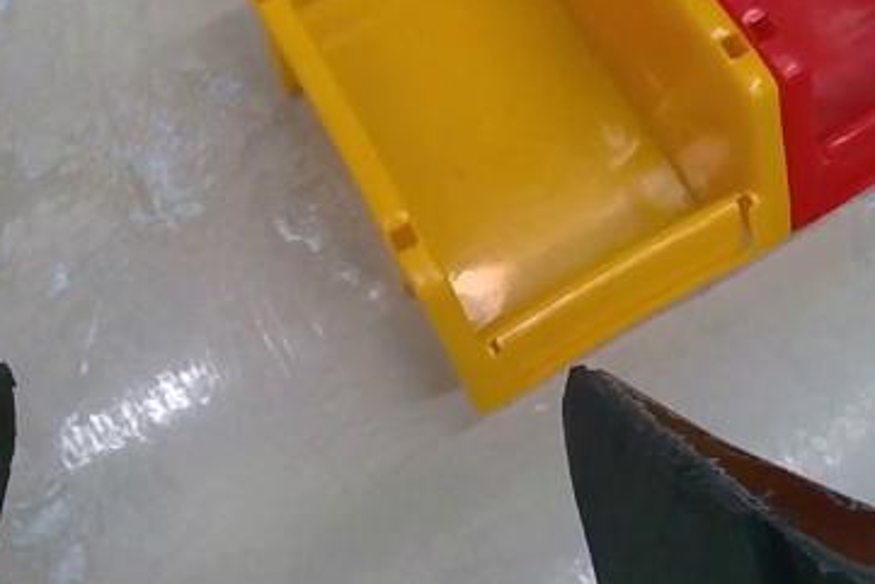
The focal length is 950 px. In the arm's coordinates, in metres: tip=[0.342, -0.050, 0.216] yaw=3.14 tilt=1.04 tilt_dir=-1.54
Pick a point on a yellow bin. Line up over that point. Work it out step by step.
Yellow bin: at (551, 115)
Where the gripper would land: (340, 407)
Gap right in the image ~ 0.081 m
Gap up in the image ~ 0.110 m
Image right, in the arm's axes = (cos(yaw), sin(yaw)) = (cos(3.14), sin(3.14)) = (-1.000, 0.002)
Image up, in the arm's axes = (-sin(yaw), cos(yaw)) = (-0.002, -1.000)
Move = gap right * image right + gap up * image up = 0.081 * (-1.000, 0.002) + 0.110 * (-0.002, -1.000) = (-0.081, -0.110) m
Goal = tip + move = (0.342, -0.050) + (-0.081, -0.110) = (0.261, -0.160) m
Distance to move = sqrt((-0.081)**2 + (-0.110)**2) = 0.137 m
Lined up to begin with (within 0.02 m)? 0.137 >= 0.02, so no
